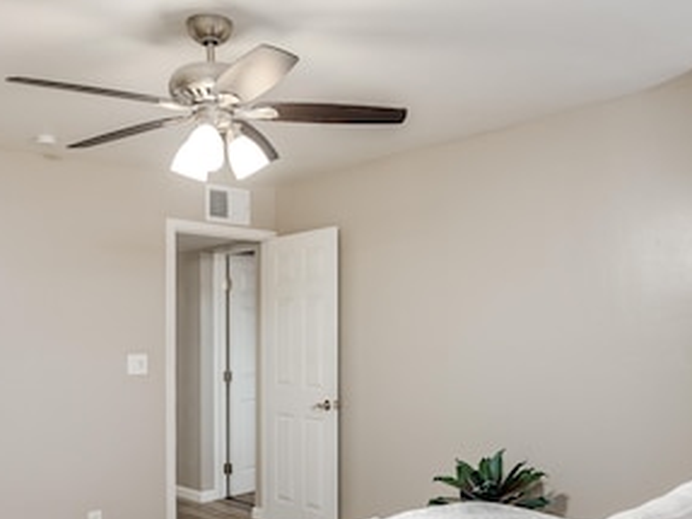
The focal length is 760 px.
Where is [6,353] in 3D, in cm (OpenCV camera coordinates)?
(-192, 54, 425)

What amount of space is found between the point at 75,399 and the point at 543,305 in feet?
9.05

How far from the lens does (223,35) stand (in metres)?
2.73

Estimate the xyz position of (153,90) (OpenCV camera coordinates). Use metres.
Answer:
(-0.83, -0.71, 3.39)

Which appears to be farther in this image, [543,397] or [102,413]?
[102,413]

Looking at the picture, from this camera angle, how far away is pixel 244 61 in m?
2.33

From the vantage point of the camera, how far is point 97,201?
4668mm

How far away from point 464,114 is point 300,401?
2.21 m

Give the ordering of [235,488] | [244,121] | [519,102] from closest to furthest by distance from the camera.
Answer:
[244,121]
[519,102]
[235,488]

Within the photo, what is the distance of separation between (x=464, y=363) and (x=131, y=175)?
237cm

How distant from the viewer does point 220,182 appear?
511cm

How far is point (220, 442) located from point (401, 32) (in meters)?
4.36

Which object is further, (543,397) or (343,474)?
(343,474)

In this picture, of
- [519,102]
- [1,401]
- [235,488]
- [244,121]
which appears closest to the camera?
[244,121]

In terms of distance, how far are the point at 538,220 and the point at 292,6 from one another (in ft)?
5.80

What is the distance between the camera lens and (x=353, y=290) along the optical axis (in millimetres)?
4752

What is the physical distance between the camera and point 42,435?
4314 millimetres

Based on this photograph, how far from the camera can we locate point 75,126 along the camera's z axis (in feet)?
12.9

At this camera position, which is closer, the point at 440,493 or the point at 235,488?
the point at 440,493

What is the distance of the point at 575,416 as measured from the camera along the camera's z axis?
11.6 feet

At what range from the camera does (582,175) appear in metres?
3.63

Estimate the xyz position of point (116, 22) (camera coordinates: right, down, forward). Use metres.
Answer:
(-0.78, -0.79, 2.71)

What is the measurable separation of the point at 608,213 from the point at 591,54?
2.63ft
